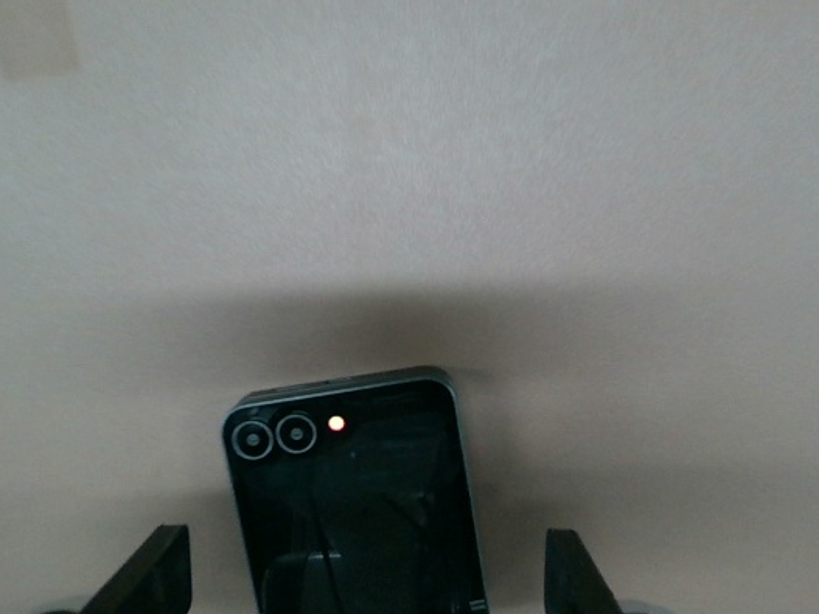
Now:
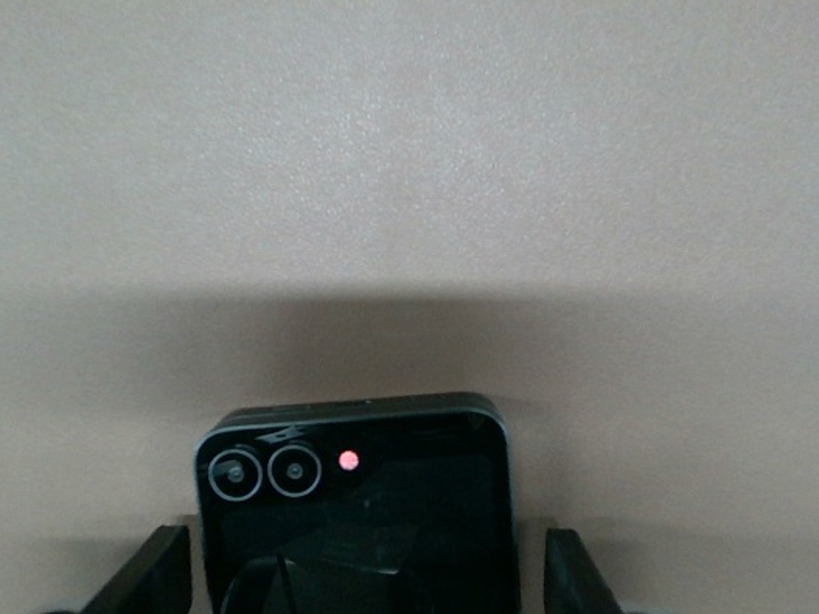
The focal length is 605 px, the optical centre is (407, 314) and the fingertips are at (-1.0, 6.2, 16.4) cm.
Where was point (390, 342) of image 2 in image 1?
[365, 330]
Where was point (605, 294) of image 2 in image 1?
[532, 283]
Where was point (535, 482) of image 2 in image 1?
[485, 432]
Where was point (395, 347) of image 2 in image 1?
[369, 334]
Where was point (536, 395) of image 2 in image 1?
[482, 364]
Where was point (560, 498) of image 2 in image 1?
[506, 443]
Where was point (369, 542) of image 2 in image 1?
[356, 484]
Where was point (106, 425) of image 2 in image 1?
[152, 409]
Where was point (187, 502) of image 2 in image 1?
[219, 463]
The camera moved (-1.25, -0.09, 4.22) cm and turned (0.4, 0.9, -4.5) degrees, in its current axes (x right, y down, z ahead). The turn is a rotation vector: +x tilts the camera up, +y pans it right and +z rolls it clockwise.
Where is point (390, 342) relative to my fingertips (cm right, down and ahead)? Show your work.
Same point in image 1: (365, 330)
Lens distortion: small
Without the rotation = (365, 330) rotated by (-0.4, -0.9, 4.5) degrees = (354, 331)
Parallax in x = 354 - 390 = -36 px
Pixels from centre = 354 - 407 = -53 px
Depth = (focal length · move right - pixels from centre · move ahead) / parallax = (605 · (-1.25) - (-53) · 4.22) / (-36) = (-756.25 - (-223.66)) / (-36) = -532.59 / (-36) = 14.8 cm
Right of the camera = (x - centre x) · depth / focal length = (390 - 407) · 14.8 / 605 = -0.4 cm
Down from the camera = (y - centre y) · depth / focal length = (342 - 314) · 14.8 / 605 = 0.7 cm
From the fingertips = (right, down, depth) - fingertips = (-0.4, 0.7, 14.8) - (-1.0, 6.2, 16.4) = (0.6, -5.5, -1.6) cm
Would the fingertips close on that exact spot? no
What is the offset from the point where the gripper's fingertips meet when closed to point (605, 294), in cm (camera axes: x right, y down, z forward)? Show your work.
Same point in image 1: (532, 283)
Lens distortion: small
Without the rotation = (532, 283) rotated by (-0.4, -0.9, 4.5) degrees = (524, 297)
Parallax in x = 524 - 605 = -81 px
Pixels from centre = 524 - 407 = 117 px
Depth = (focal length · move right - pixels from centre · move ahead) / parallax = (605 · (-1.25) - 117 · 4.22) / (-81) = (-756.25 - 493.74) / (-81) = -1249.99 / (-81) = 15.4 cm
Right of the camera = (x - centre x) · depth / focal length = (605 - 407) · 15.4 / 605 = 5.0 cm
Down from the camera = (y - centre y) · depth / focal length = (294 - 314) · 15.4 / 605 = -0.5 cm
From the fingertips = (right, down, depth) - fingertips = (5.0, -0.5, 15.4) - (-1.0, 6.2, 16.4) = (6.0, -6.7, -1.0) cm
Would the fingertips close on that exact spot? no
